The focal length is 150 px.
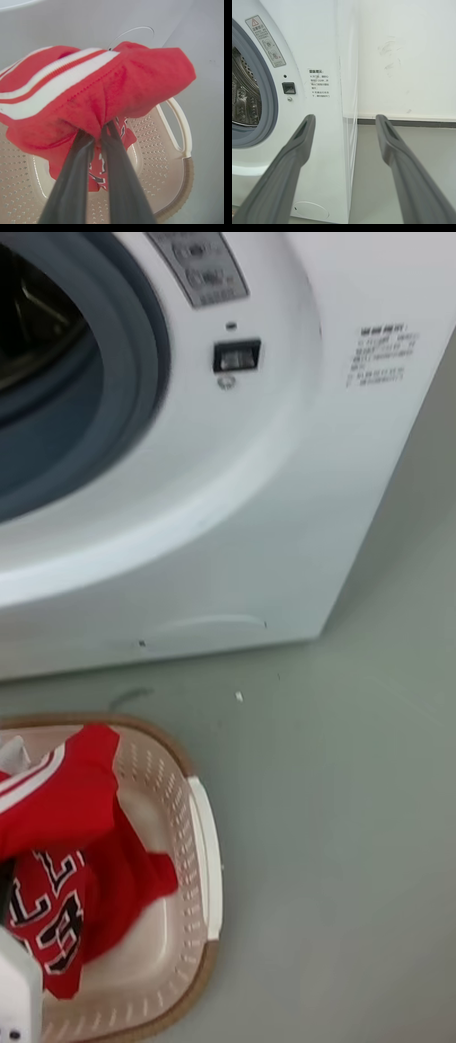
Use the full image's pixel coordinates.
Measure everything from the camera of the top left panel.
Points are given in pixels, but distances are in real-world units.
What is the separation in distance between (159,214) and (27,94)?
212 millimetres

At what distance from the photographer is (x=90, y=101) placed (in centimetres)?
8.4

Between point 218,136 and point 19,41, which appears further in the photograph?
point 218,136

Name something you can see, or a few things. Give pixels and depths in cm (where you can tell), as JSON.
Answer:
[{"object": "basket", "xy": [183, 174], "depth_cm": 22.4}, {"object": "red jersey", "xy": [145, 75]}]

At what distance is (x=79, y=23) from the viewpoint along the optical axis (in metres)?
0.231

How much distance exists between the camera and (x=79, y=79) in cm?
8.2

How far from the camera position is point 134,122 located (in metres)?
0.340

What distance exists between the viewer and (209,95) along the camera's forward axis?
1.442ft

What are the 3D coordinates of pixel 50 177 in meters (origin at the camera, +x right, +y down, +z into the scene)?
(-0.133, 0.141, 0.324)

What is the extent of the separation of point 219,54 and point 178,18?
0.866 ft

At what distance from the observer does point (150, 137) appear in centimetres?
30.4

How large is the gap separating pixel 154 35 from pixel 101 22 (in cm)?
14.6

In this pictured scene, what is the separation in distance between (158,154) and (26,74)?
0.865ft

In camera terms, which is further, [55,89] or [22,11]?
[22,11]

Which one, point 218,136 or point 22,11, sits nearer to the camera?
point 22,11

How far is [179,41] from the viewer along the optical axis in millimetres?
482

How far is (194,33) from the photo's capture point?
0.500 meters

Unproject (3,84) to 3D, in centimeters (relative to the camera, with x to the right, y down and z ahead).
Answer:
(-7.9, -2.0, 10.6)
